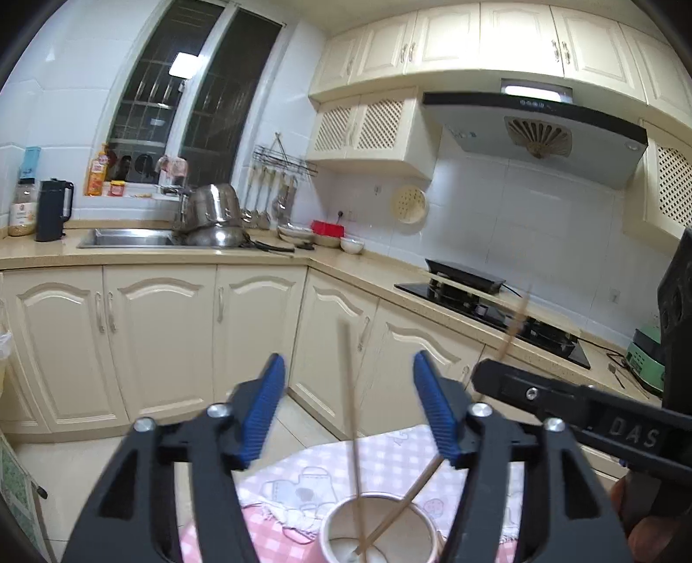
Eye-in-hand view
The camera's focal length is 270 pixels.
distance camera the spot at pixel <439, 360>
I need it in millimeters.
795

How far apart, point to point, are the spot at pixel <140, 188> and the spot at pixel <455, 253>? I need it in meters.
1.693

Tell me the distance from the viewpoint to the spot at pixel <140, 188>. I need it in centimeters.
102.2

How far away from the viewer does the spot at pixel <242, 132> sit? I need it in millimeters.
1357

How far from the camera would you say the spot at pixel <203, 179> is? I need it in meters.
1.312

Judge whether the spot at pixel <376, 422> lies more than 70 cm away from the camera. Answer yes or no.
Yes.

